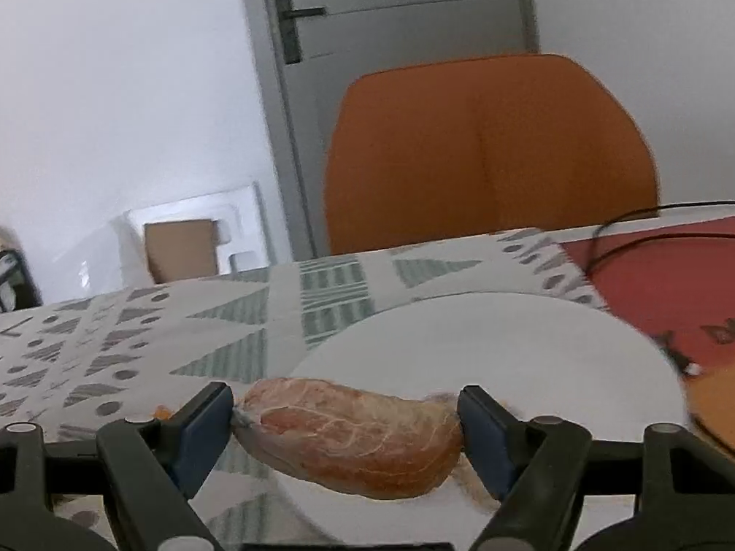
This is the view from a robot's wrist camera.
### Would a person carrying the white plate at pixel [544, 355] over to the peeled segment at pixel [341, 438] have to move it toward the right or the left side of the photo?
Left

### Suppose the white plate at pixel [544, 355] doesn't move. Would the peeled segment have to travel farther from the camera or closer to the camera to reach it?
Farther

